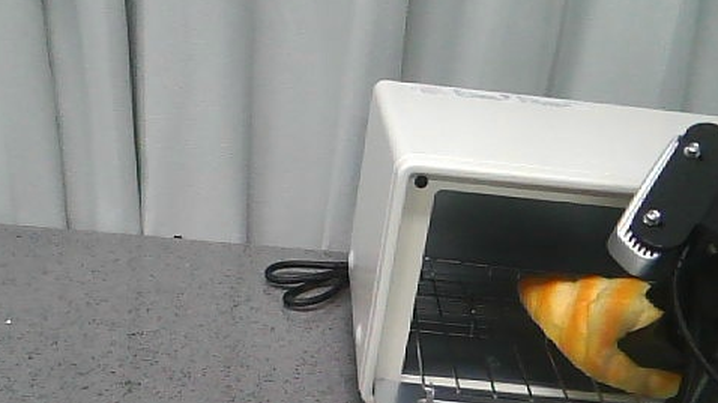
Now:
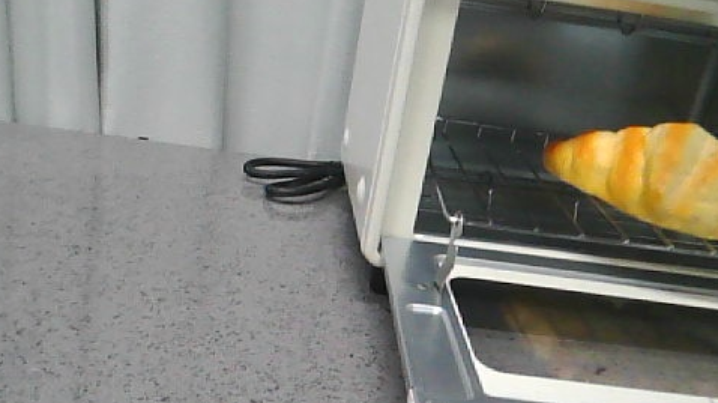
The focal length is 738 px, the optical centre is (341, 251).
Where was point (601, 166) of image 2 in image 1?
[556, 323]
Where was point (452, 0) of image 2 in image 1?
[426, 206]
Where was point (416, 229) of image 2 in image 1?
[404, 370]
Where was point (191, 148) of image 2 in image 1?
[220, 244]
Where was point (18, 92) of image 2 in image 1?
[71, 203]
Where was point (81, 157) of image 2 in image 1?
[127, 268]
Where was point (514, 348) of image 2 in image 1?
out of view
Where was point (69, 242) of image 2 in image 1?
[122, 376]
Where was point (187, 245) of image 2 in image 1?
[217, 371]
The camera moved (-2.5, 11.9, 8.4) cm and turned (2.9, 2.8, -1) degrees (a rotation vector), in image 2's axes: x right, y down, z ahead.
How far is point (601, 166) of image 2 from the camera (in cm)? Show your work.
In image 1: (556, 323)
Lens distortion: small
Corrected for the turn = (556, 323) rotated by (-2.9, -2.8, 1) degrees = (517, 363)
Shift in y = 363 - 166 = 197 px
Pixels from centre = 363 - 251 = 112 px
Depth = (focal length * move down - pixels from centre * move ahead) / shift = (738 * 11.9 - 112 * 8.4) / 197 = (8782.2 - 940.8) / 197 = 7841.4 / 197 = 39.8 cm
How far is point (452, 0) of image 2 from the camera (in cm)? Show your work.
In image 1: (426, 206)
Lens distortion: small
Corrected for the turn = (426, 206) rotated by (-2.9, -2.8, 1) degrees = (390, 245)
Shift in y = 245 - 0 = 245 px
Pixels from centre = 245 - 251 = -6 px
Depth = (focal length * move down - pixels from centre * move ahead) / shift = (738 * 11.9 - (-6) * 8.4) / 245 = (8782.2 - (-50.4)) / 245 = 8832.6 / 245 = 36.1 cm
